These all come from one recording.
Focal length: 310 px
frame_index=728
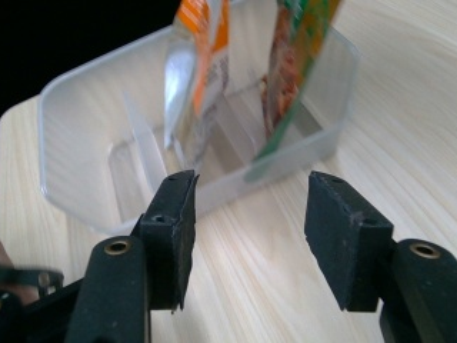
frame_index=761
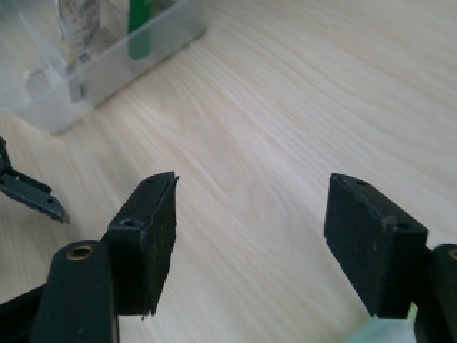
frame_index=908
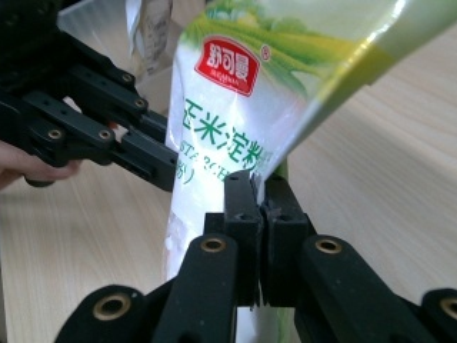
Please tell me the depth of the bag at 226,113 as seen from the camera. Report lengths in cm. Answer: 11.1 cm
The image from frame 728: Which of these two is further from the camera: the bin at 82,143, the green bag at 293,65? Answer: The bin
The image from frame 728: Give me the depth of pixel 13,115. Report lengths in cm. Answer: 41.3 cm
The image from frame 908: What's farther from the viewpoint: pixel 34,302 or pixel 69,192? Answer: Pixel 69,192
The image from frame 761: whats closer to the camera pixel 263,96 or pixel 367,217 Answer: Pixel 367,217
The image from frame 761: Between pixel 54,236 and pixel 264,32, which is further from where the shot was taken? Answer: Pixel 264,32
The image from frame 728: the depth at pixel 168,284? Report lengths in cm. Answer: 7.4 cm
